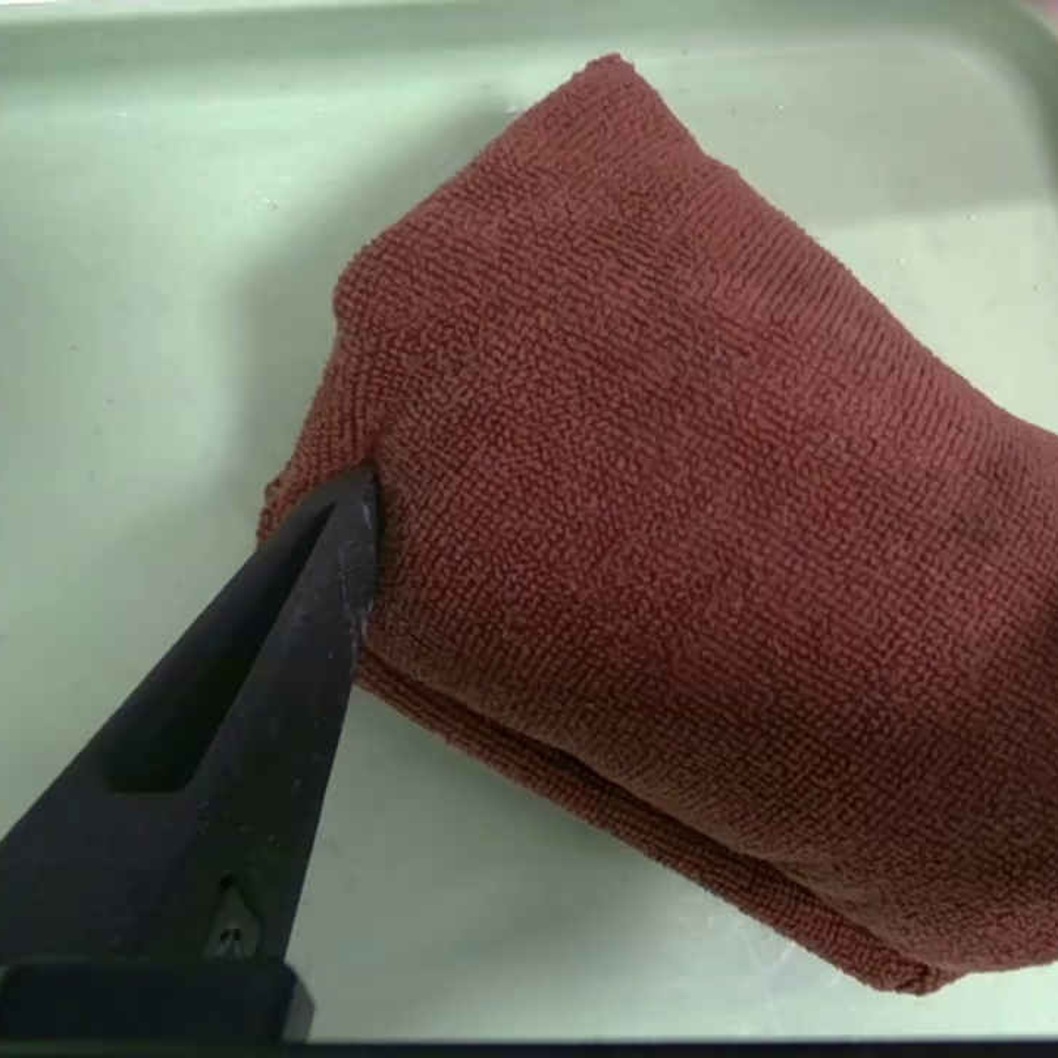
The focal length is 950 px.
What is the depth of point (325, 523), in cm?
10.2
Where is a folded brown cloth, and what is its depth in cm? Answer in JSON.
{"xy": [726, 589], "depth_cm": 10.6}
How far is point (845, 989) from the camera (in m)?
0.158
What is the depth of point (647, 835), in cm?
13.4
